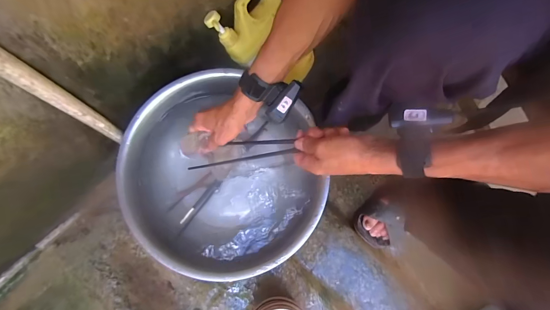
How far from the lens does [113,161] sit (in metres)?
0.623

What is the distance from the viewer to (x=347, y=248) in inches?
22.57

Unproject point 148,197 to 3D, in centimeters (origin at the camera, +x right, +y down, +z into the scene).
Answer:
(-24.0, 8.1, 52.9)

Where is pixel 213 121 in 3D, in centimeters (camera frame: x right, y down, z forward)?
(-10.2, -5.5, 46.2)

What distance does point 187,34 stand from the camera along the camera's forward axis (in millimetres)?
498

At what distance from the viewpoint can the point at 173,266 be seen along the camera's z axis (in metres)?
0.471

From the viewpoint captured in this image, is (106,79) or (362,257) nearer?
(106,79)

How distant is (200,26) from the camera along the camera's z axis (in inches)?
19.86

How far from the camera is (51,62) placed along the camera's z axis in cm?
34.0

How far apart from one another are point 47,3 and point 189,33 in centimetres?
23.7

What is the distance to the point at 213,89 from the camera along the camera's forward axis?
1.793 feet

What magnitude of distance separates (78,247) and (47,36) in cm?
49.8

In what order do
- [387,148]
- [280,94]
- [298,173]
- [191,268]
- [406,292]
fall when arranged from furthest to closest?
[406,292], [298,173], [191,268], [280,94], [387,148]

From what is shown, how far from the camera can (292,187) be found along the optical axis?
52.4cm

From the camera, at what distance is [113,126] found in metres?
0.483

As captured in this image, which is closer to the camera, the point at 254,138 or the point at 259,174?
the point at 259,174

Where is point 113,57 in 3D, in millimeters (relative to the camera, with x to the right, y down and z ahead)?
(-236, -143, 407)

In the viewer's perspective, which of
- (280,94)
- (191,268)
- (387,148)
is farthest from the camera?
(191,268)

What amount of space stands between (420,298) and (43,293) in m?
0.827

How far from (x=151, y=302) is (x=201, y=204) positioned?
0.275 meters

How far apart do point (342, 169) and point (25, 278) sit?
72.9 centimetres

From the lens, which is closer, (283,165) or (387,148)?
(387,148)

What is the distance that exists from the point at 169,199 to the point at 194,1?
363mm
